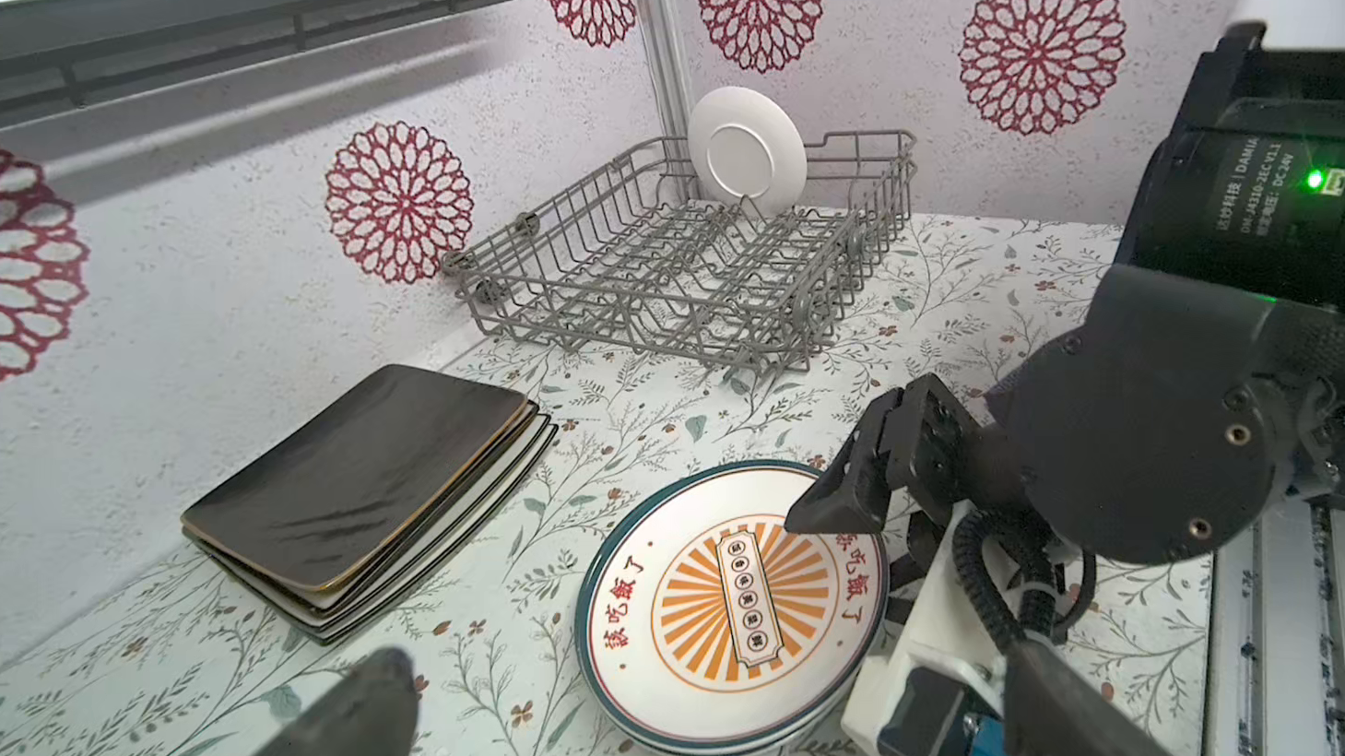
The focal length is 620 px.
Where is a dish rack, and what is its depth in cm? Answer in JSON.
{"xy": [637, 265], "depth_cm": 83.0}
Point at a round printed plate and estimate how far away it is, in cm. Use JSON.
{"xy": [729, 615], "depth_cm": 36.7}
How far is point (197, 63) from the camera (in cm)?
47.5
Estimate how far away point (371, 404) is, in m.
0.571
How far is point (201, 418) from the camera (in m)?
0.591
